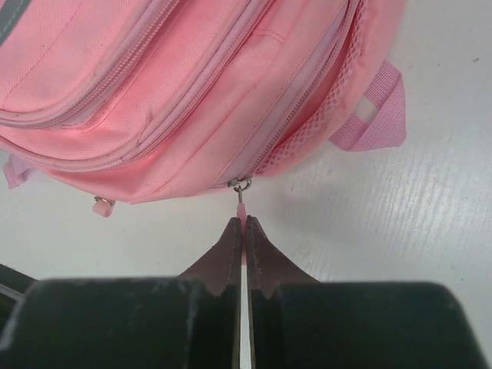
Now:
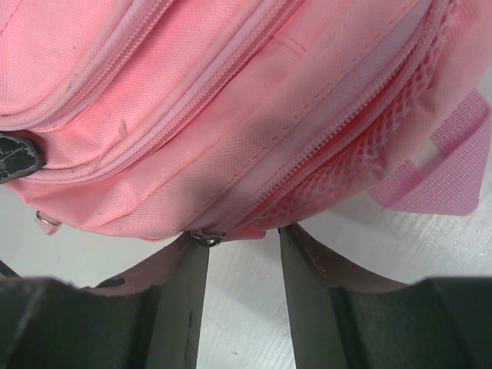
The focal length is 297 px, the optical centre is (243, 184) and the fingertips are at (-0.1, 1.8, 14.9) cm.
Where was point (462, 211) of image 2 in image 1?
[396, 142]
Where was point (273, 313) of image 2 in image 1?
[294, 250]
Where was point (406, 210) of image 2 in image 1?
[362, 149]
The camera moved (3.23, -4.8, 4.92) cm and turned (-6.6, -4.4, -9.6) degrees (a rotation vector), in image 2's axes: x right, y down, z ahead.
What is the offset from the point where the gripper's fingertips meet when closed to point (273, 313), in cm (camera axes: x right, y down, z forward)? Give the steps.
Match in image 1: (294, 250)
Lens distortion: small
With the camera's turn undone = (294, 250) rotated by (6.6, 4.4, 9.6) degrees = (308, 225)
Shift in y = 225 − 313 = -88 px
Pixels from centre = 225 − 184 = 41 px
Depth = (focal length × move down − pixels from centre × move ahead) ÷ shift = (297 × (-4.8) − 41 × 4.92) ÷ (-88) = (-1425.6 − 201.72) ÷ (-88) = -1627.32 ÷ (-88) = 18.5 cm
Right of the camera = (x − centre x) × depth ÷ focal length = (273 − 243) × 18.5 ÷ 297 = 1.9 cm
Down from the camera = (y − centre y) × depth ÷ focal length = (313 − 184) × 18.5 ÷ 297 = 8.0 cm
From the fingertips = (right, down, depth) − fingertips = (1.9, 8.0, 18.5) − (-0.1, 1.8, 14.9) = (2.0, 6.2, 3.6) cm
Is that point where the fingertips would close? no
